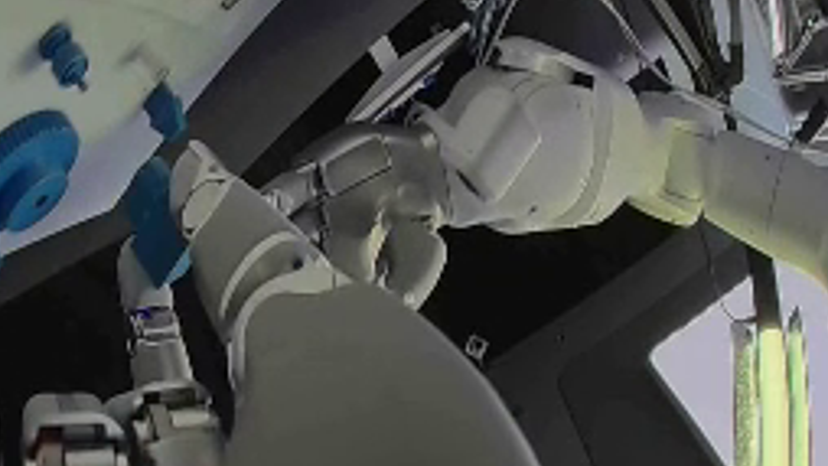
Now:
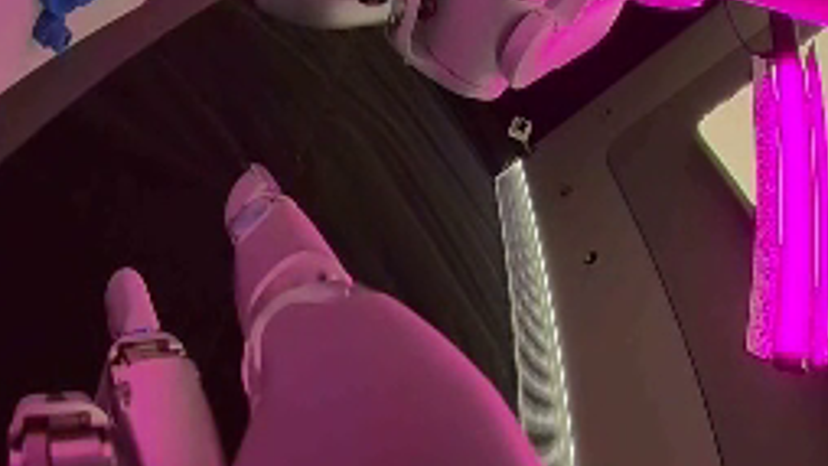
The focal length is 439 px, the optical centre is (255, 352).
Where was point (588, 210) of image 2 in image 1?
[538, 435]
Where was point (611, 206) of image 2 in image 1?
[561, 433]
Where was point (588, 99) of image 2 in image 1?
[543, 324]
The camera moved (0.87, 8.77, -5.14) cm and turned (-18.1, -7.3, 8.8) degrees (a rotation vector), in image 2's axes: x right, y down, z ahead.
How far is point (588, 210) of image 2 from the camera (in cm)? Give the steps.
In image 1: (538, 435)
Lens distortion: too large to triangulate
Depth ≈ 190.5 cm
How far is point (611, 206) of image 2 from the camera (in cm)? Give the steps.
In image 1: (561, 433)
Lens distortion: too large to triangulate
Depth ≈ 178.1 cm
